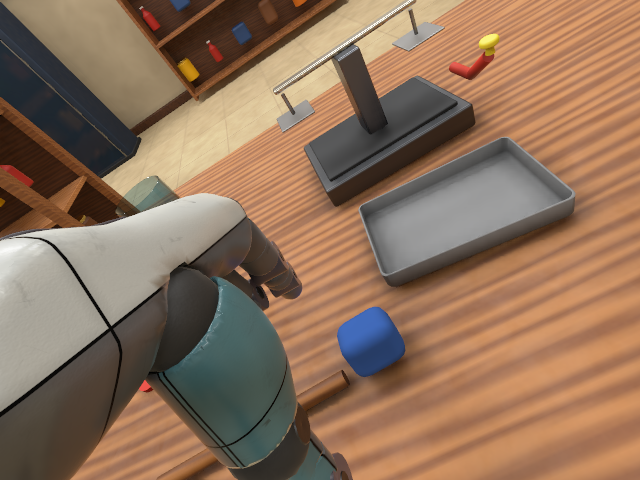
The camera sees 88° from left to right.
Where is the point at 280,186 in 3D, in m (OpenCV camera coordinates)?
(-0.082, -0.111, 0.687)

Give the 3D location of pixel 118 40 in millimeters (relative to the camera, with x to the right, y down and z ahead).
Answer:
(-2782, -2754, 4554)

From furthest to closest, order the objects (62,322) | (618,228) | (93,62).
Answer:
(93,62)
(618,228)
(62,322)

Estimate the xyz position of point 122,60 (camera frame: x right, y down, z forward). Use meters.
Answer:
(-2.816, -2.560, 4.704)

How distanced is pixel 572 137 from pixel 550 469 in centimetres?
38.3

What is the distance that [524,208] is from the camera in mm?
390

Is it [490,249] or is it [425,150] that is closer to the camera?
[490,249]

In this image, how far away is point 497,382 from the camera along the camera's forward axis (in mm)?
298

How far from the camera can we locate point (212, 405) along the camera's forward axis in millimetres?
92

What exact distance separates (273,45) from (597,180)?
531.7 centimetres

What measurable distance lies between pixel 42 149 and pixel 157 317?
9.379 ft

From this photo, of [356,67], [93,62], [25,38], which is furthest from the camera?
[93,62]

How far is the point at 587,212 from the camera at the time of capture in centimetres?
35.5

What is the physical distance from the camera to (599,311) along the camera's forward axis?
0.295m

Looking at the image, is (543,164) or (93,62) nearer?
(543,164)

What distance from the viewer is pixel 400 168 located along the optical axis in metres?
0.538

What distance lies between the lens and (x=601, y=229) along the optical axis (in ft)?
1.108

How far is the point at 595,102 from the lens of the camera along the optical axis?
1.449 ft

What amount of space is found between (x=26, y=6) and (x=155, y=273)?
6.163 m

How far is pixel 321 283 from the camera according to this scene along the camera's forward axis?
46.9cm

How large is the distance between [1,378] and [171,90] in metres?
5.985

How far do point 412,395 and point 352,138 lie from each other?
1.375 feet

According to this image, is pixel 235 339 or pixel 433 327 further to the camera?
pixel 433 327
